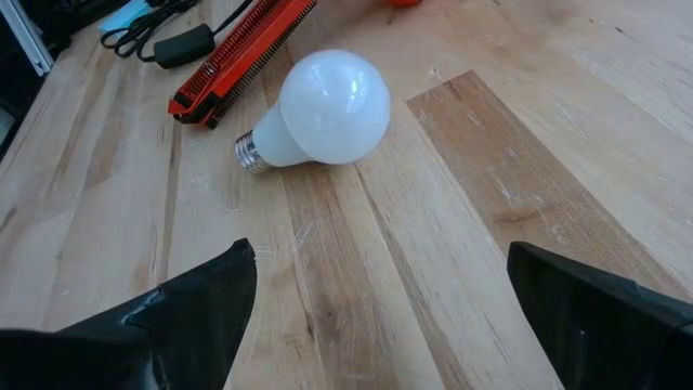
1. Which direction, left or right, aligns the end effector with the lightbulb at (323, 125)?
left
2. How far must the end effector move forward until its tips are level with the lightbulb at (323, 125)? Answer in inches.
2.8
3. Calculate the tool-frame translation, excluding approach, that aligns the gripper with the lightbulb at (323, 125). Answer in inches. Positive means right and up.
(-0.9, 1.2)
